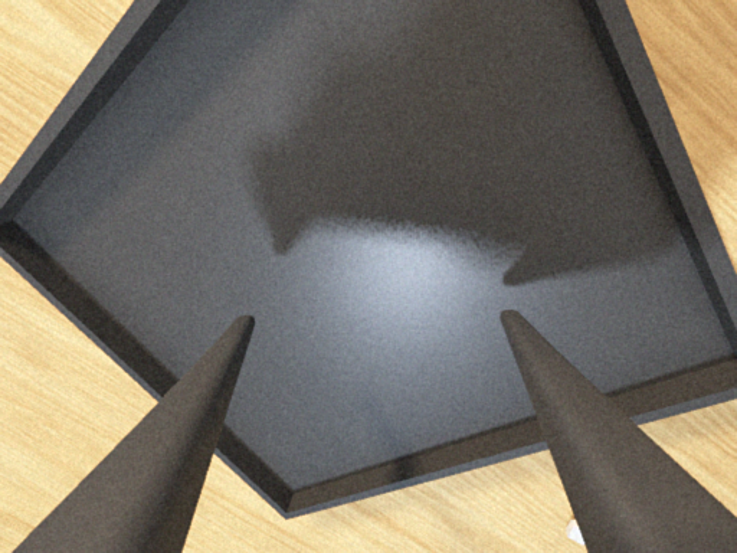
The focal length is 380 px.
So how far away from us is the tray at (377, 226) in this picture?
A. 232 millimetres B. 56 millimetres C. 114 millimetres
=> C
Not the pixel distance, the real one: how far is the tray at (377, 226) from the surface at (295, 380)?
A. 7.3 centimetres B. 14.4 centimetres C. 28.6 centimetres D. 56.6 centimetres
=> A
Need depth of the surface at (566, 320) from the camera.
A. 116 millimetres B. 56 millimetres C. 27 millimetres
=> A
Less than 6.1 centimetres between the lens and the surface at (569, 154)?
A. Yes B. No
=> B
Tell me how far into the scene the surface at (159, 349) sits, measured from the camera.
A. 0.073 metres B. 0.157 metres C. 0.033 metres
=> B
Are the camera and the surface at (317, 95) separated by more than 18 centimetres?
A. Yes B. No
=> B
